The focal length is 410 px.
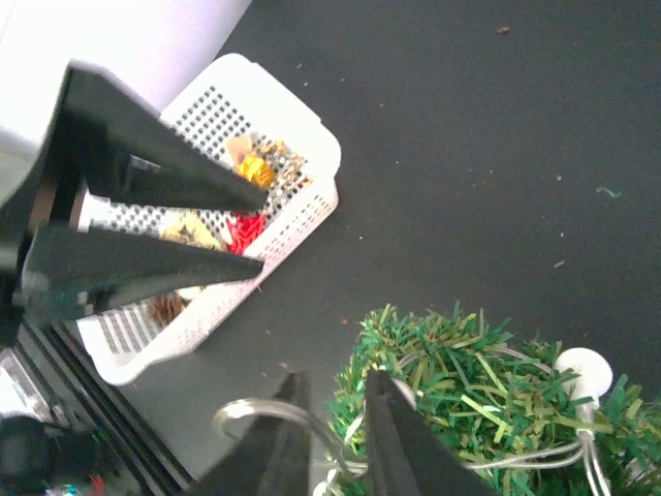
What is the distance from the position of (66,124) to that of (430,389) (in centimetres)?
15.2

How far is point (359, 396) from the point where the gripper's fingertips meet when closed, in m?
0.085

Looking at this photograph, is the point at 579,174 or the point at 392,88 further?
the point at 392,88

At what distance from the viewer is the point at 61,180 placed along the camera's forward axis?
15.3 cm

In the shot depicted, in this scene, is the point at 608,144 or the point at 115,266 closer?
the point at 115,266

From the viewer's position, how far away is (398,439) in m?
0.061

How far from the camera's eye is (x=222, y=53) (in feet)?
2.274

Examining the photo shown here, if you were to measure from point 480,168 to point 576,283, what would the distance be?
0.150 m

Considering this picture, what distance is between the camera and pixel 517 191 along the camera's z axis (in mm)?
408

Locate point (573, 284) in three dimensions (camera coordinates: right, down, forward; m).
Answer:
(0.223, 0.032, 0.361)

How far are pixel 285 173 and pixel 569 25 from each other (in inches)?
14.31

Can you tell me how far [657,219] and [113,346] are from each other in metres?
0.553

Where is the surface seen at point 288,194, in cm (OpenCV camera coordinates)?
(-4.9, -7.0, 52.1)

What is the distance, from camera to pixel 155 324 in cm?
51.3

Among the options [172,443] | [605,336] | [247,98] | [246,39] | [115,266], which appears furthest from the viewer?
[246,39]

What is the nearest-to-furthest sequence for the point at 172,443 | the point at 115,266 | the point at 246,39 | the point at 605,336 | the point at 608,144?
1. the point at 115,266
2. the point at 605,336
3. the point at 608,144
4. the point at 172,443
5. the point at 246,39

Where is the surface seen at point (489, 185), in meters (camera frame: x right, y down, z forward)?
(0.170, -0.067, 0.422)

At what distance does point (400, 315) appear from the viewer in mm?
418

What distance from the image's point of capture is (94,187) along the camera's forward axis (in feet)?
0.546

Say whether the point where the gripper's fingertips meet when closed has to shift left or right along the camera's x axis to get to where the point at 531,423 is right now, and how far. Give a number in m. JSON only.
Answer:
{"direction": "right", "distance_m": 0.060}

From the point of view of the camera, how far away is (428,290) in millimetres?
414

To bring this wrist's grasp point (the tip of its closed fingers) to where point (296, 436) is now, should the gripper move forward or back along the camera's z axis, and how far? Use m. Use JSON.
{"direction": "back", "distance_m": 0.024}

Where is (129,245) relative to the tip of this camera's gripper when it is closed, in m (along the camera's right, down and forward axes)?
(-0.064, -0.034, 0.030)

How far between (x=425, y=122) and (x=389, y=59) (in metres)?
0.118

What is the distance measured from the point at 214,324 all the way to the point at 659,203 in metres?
0.472

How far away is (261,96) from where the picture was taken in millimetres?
494
